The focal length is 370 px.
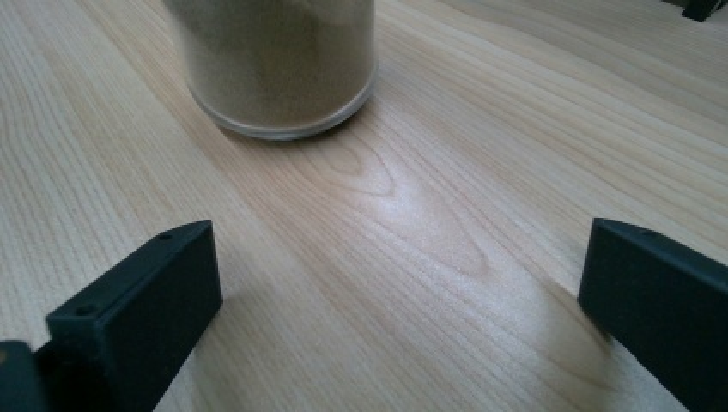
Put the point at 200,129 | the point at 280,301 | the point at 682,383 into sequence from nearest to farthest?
the point at 682,383 → the point at 280,301 → the point at 200,129

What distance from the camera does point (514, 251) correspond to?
0.412 ft

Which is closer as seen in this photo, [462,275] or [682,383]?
[682,383]

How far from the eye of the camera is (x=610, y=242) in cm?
7.8

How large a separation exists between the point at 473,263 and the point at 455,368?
3.4cm

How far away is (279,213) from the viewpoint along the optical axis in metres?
0.132

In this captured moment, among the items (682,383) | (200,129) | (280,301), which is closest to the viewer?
(682,383)

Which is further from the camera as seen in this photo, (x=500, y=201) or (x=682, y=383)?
(x=500, y=201)

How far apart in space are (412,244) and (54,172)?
0.139 meters

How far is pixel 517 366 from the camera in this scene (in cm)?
10.4

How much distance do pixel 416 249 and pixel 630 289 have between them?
6.3 cm

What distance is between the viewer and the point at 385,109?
16.7cm

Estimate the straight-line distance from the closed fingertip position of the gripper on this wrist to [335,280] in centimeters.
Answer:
2.4

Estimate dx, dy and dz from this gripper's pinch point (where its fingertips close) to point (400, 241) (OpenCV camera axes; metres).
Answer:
(0.004, 0.003, 0.015)

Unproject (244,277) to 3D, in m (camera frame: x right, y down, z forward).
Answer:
(-0.038, 0.022, 0.119)

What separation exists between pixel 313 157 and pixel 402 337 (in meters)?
0.077

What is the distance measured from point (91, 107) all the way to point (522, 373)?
19.7 cm

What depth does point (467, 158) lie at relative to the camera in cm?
15.0

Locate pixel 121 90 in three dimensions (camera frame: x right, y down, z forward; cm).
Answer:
(-11.2, -5.4, 17.1)

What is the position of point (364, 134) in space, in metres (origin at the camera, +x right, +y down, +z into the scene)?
(0.001, -0.031, 0.157)

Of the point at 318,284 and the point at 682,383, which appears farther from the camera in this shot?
the point at 318,284

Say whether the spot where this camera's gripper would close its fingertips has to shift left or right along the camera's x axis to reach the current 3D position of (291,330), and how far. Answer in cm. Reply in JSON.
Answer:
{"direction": "left", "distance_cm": 3.0}

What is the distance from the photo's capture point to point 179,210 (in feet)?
0.438

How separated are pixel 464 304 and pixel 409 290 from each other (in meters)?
0.017

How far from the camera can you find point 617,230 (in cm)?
7.6

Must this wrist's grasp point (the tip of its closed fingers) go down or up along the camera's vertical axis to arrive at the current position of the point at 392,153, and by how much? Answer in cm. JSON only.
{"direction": "up", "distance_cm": 3.0}

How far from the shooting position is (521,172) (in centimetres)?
14.6
